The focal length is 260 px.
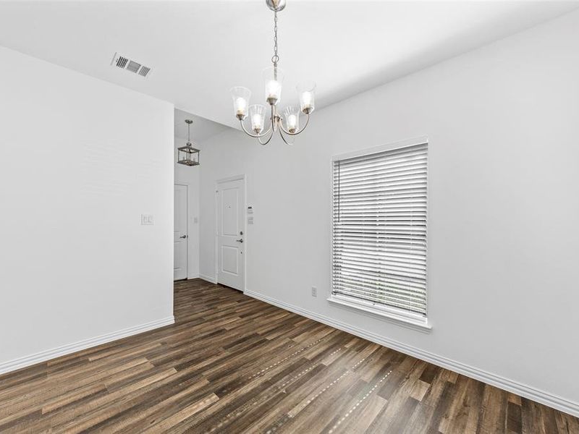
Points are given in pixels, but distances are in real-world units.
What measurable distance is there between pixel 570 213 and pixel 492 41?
150 cm

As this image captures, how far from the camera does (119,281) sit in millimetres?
2993

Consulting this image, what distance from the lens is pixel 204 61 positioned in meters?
2.50

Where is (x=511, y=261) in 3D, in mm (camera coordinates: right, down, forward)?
(1766, 353, 2011)

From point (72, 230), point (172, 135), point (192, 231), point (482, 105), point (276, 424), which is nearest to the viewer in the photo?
point (276, 424)

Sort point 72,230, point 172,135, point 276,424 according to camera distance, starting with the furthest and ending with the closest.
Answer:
point 172,135, point 72,230, point 276,424

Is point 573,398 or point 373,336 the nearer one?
point 573,398

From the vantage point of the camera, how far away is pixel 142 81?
9.44ft

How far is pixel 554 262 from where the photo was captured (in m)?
1.84

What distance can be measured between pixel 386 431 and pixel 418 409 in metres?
0.36

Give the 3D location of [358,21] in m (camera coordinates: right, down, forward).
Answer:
(0.52, -1.47, 1.93)

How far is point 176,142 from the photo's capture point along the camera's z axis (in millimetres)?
5601

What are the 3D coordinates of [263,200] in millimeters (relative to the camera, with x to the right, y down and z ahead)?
(-405, -263, 4189)

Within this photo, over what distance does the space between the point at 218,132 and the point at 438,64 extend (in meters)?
3.87

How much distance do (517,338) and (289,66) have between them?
3.05 metres

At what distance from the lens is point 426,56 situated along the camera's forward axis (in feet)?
7.58

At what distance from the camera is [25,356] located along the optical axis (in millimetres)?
2410

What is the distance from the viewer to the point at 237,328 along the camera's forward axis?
3.17 metres

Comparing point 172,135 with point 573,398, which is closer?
point 573,398

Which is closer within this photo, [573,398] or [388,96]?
[573,398]

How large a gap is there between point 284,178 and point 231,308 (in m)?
2.09

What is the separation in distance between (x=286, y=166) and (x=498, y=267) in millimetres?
2739

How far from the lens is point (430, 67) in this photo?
2.46 m
